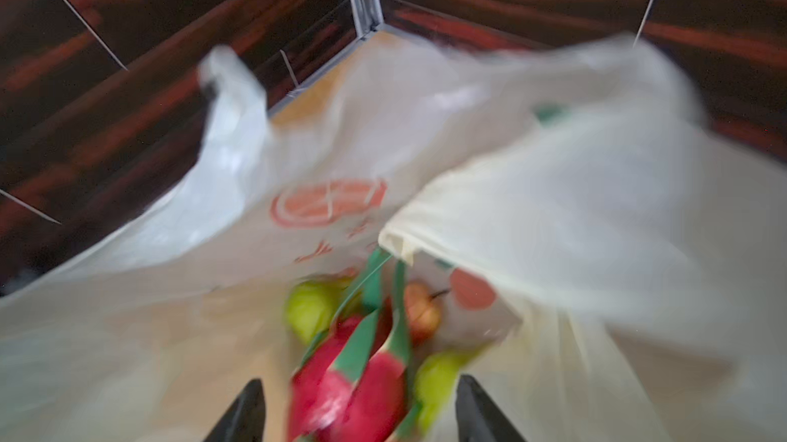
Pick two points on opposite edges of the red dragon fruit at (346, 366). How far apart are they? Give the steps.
Real span: about 8.1 cm
Opposite edges: (303, 362), (406, 372)
Span in the image = sqrt((406 - 303)^2 + (372 - 362)^2) = 103 px
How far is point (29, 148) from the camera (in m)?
0.465
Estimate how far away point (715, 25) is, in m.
0.307
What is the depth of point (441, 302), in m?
0.348
